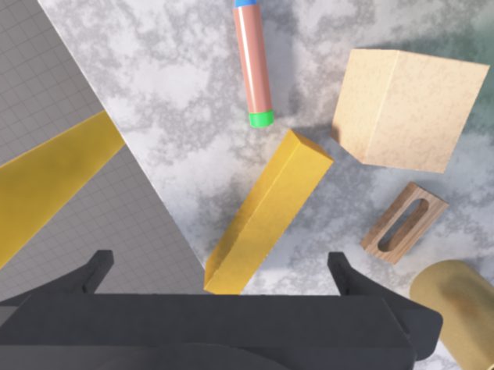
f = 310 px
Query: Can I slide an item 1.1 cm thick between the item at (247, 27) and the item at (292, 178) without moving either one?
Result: Yes
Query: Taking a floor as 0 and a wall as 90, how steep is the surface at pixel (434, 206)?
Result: 0°
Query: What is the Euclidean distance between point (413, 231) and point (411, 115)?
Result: 15.3 cm
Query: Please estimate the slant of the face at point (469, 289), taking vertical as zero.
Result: 0°
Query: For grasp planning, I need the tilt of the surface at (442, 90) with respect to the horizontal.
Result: 0°
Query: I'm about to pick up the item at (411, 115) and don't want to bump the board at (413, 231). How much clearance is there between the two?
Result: 4.5 cm
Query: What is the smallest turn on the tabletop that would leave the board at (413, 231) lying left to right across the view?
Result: 61°
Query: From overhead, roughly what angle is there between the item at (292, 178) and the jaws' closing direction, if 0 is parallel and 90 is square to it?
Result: 61°
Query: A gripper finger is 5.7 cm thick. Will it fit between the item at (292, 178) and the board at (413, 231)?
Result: Yes
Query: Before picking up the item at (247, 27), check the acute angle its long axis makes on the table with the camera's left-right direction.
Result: 81°
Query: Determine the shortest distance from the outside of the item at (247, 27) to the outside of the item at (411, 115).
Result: 5.2 cm
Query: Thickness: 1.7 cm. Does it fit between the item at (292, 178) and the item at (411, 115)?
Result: No
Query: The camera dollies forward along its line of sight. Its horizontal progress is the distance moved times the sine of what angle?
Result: 24°
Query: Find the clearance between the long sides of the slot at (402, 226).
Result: 2.0 cm
